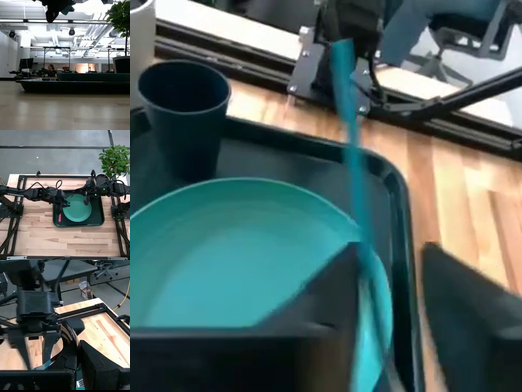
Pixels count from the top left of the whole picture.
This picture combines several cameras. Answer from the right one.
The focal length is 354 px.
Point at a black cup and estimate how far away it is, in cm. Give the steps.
Location: (184, 100)
Opposite edges: (154, 130), (227, 105)
Size in pixels = sqrt((227 - 154)^2 + (130 - 105)^2) = 77 px
Actual size: about 7.0 cm
Depth = focal length * actual size / size in pixels = 354 * 7.0 / 77 = 32.2 cm
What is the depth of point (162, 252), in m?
0.305
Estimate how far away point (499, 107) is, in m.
0.688
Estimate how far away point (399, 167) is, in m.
0.511
